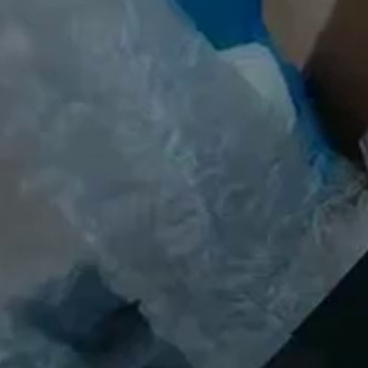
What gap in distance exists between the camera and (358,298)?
0.081 metres

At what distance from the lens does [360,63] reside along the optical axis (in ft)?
0.826

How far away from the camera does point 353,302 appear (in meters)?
0.080

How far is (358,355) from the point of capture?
0.221 ft

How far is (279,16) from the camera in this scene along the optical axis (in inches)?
13.66

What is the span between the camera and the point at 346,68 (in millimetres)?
262

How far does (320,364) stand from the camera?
0.066 m

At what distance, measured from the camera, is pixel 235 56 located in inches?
11.24
